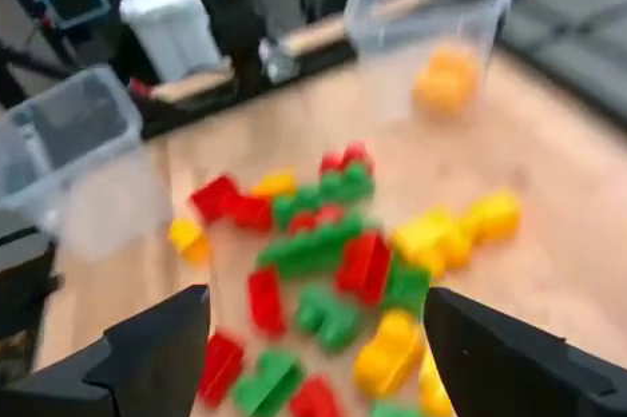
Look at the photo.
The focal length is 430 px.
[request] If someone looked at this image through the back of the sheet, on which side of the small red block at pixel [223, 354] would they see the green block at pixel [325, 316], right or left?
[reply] left
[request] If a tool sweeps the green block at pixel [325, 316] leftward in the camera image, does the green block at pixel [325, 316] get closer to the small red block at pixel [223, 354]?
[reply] yes
